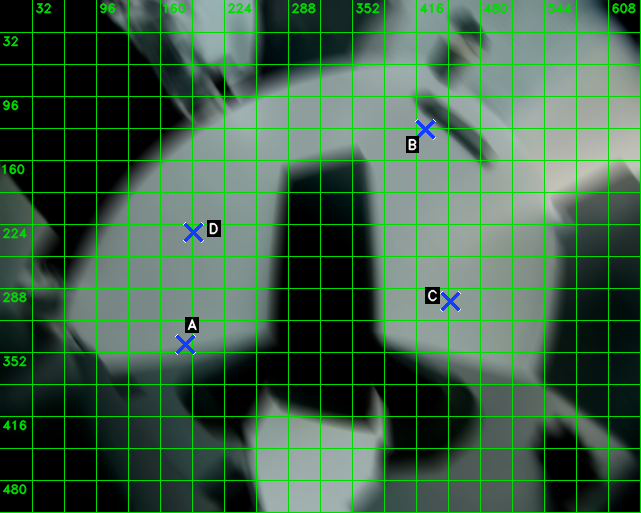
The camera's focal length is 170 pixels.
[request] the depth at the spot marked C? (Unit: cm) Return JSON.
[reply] {"value_cm": 12.4}
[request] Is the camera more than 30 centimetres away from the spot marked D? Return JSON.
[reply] {"value": false}
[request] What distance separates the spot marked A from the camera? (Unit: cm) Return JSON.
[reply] {"value_cm": 10.5}
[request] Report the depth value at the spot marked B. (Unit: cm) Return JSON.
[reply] {"value_cm": 17.8}
